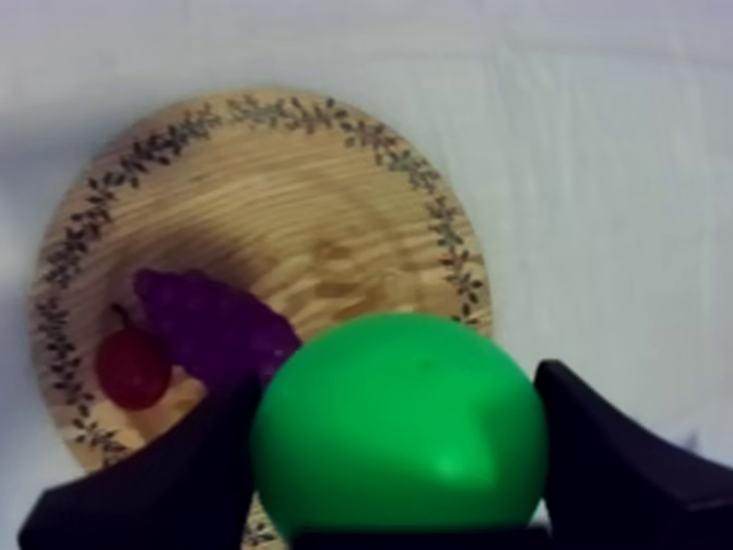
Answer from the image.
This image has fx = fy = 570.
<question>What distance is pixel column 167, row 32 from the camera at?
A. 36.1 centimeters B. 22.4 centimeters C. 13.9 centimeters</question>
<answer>A. 36.1 centimeters</answer>
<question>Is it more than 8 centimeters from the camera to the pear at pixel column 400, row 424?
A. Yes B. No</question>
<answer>A. Yes</answer>
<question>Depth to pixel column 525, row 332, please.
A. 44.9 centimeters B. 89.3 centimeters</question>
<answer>A. 44.9 centimeters</answer>
